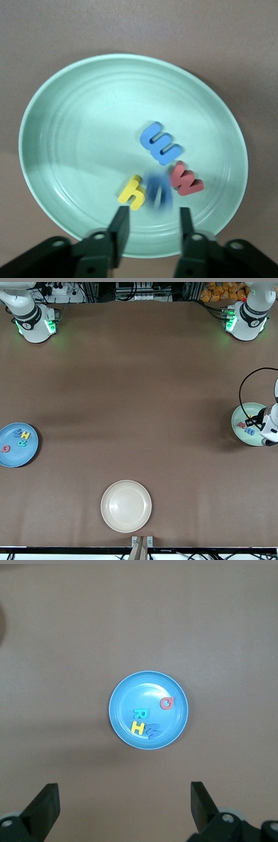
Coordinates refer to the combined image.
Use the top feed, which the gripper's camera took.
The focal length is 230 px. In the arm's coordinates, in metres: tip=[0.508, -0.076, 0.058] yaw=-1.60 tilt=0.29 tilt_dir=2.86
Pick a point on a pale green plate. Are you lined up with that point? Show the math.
Pale green plate: at (68, 116)
Where the gripper would land: (161, 182)
Error right in the picture ~ -0.083 m
Error up in the picture ~ 0.068 m
Picture right, in the arm's axes = (cos(yaw), sin(yaw)) = (cos(-1.60), sin(-1.60)) = (-0.029, -1.000)
Picture up, in the arm's axes = (-sin(yaw), cos(yaw)) = (1.000, -0.029)
Move = error right * picture right + error up * picture up = -0.083 * (-0.029, -1.000) + 0.068 * (1.000, -0.029) = (0.070, 0.081) m
Goal = tip + move = (0.508, -0.076) + (0.070, 0.081) = (0.578, 0.005) m
Length of the move = sqrt(0.070**2 + 0.081**2) = 0.107 m
Lined up (within 0.02 m)? 0.107 >= 0.02, so no
